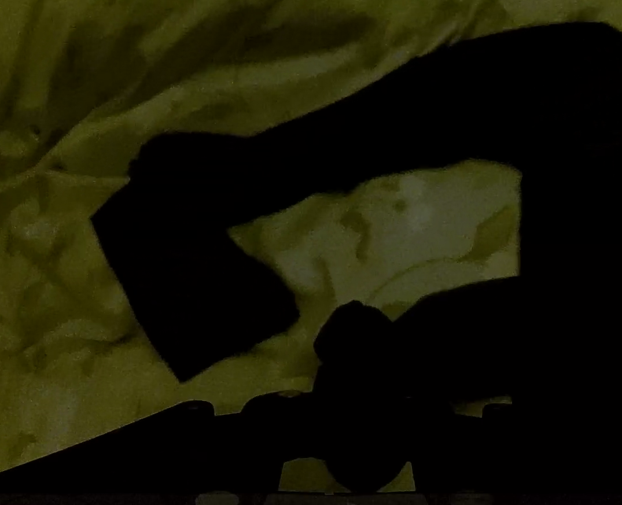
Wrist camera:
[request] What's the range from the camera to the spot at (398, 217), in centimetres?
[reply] 24.7 centimetres
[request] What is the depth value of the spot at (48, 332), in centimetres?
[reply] 28.6 centimetres
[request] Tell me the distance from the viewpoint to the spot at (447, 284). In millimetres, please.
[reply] 228 millimetres
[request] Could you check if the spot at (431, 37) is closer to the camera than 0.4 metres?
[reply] Yes
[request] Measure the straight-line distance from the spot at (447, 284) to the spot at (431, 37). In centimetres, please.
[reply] 17.1 centimetres
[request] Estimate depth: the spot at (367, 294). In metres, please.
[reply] 0.237 metres
